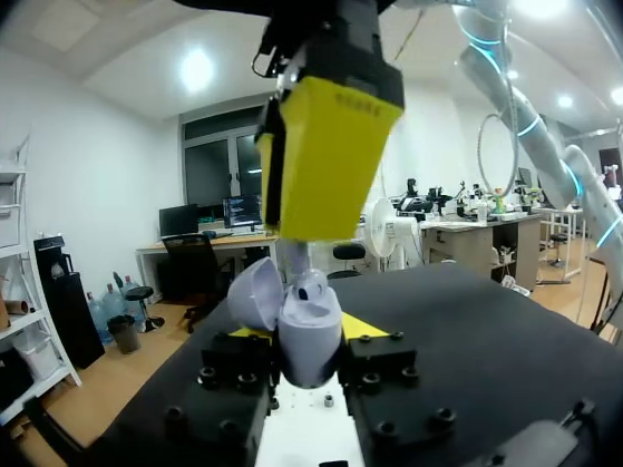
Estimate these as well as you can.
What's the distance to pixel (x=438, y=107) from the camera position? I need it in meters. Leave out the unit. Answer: 2.35
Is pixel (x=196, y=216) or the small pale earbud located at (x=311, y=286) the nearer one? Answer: small pale earbud located at (x=311, y=286)
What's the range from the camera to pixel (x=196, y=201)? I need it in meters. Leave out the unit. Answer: 2.93
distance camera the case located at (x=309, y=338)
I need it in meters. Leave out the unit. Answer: 0.08
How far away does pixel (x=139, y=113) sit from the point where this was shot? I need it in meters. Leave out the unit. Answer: 2.05
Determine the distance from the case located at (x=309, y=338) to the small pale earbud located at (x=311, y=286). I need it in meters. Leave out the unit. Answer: 0.02
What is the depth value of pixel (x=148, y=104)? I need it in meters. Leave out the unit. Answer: 1.99
